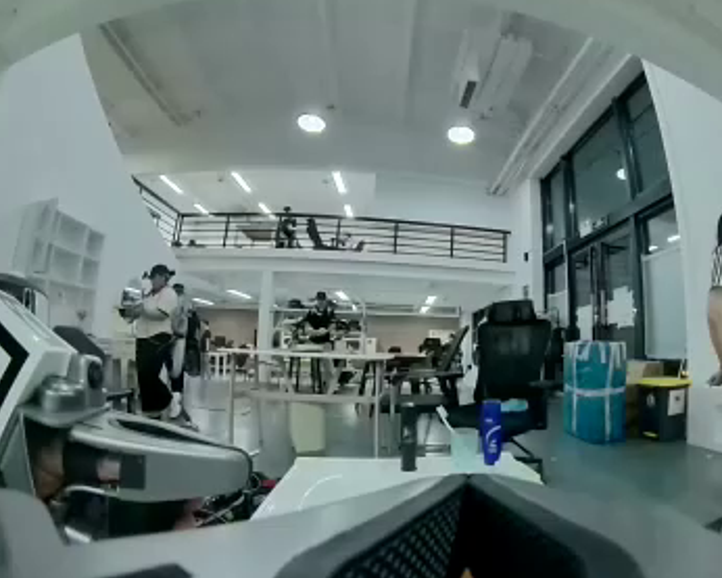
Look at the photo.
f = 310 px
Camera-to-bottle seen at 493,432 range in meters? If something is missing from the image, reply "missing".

It's roughly 0.71 metres from the lens.

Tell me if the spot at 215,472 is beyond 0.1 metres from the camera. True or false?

True.

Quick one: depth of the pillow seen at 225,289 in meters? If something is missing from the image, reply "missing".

missing

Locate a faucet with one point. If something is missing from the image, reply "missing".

missing

